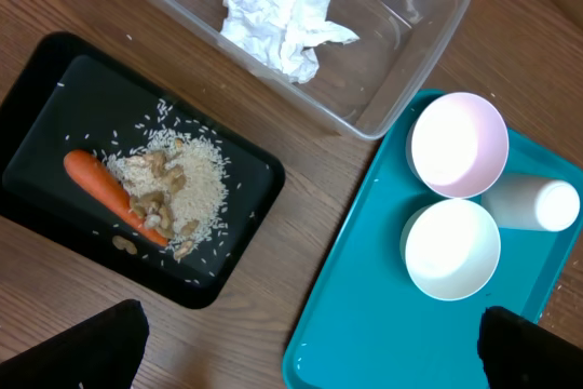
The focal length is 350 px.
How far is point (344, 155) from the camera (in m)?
0.426
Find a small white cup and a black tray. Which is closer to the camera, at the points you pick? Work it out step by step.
Small white cup: pixel (450, 236), depth ≈ 44.1 cm
Black tray: pixel (79, 96), depth ≈ 37.0 cm
Depths: 37.0 < 44.1
Closer: black tray
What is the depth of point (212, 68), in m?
0.393
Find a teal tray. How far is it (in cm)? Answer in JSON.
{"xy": [381, 336], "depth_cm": 45.1}
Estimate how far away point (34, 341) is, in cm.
38.6
